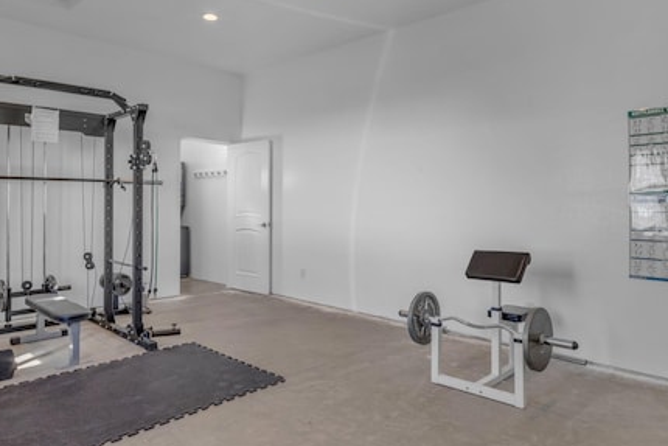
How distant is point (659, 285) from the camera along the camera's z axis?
337 centimetres

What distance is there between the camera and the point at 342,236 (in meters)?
5.37

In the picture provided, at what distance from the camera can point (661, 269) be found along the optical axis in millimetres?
3354

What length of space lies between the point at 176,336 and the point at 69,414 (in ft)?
5.28

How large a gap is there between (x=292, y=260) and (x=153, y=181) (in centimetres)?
187

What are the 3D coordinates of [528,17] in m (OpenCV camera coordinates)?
(1.59, -1.68, 3.94)

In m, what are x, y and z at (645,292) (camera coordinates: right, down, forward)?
(2.17, 0.49, 3.43)

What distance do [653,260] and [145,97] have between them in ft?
17.2

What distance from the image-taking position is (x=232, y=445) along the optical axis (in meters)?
2.40

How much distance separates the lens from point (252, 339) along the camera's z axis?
422 centimetres

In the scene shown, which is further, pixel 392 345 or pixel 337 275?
pixel 337 275

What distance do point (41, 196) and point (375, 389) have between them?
3.91 metres

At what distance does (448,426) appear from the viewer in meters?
2.65

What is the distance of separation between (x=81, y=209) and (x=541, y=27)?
4.78 meters

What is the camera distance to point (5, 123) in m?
3.90

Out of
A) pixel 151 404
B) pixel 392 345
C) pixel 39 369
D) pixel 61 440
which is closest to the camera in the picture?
pixel 61 440

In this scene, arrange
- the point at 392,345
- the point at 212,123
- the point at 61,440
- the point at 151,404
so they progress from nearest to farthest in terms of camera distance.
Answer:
the point at 61,440 < the point at 151,404 < the point at 392,345 < the point at 212,123

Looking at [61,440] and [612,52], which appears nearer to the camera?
[61,440]

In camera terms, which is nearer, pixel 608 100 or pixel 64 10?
pixel 608 100

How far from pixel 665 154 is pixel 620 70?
68cm

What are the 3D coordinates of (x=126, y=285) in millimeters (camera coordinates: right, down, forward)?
(-2023, 603, 4656)

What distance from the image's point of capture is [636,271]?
11.3 feet

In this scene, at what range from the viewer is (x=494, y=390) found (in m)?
3.00
